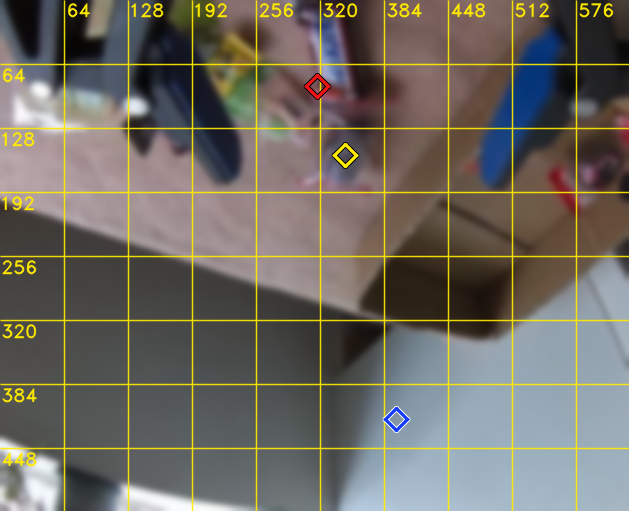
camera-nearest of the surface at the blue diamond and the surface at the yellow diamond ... The surface at the yellow diamond.
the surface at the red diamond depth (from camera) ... 22.2 cm.
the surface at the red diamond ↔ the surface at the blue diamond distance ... 52.8 cm.
